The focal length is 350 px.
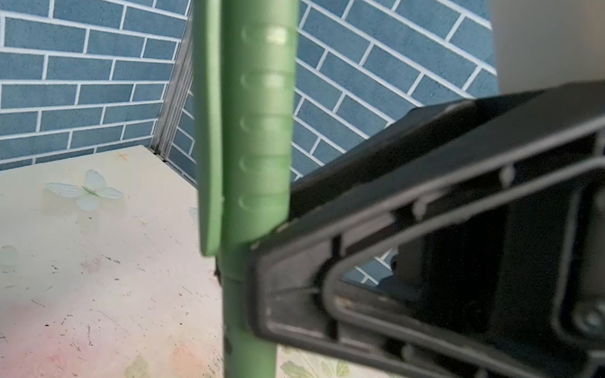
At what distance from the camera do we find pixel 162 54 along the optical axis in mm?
688

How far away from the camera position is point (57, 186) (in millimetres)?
521

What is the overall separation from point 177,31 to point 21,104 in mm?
318

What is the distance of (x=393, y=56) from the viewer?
2.063ft

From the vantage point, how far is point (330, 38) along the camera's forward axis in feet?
2.152

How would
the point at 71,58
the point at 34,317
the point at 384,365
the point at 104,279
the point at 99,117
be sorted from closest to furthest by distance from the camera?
1. the point at 384,365
2. the point at 34,317
3. the point at 104,279
4. the point at 71,58
5. the point at 99,117

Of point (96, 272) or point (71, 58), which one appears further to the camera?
point (71, 58)

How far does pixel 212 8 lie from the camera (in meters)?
0.058

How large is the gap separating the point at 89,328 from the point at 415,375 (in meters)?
0.427

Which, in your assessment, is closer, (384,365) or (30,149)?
(384,365)

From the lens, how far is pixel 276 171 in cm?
6.2

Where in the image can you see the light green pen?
[248,367]

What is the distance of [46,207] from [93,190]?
0.088 metres

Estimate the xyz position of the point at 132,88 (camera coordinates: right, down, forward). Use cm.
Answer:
(-33.1, -17.7, 66.1)

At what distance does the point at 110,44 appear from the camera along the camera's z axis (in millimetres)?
567

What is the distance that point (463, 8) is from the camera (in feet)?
1.922

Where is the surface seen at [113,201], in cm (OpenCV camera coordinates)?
(-32.4, 2.1, 56.4)

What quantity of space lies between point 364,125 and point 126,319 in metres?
0.487
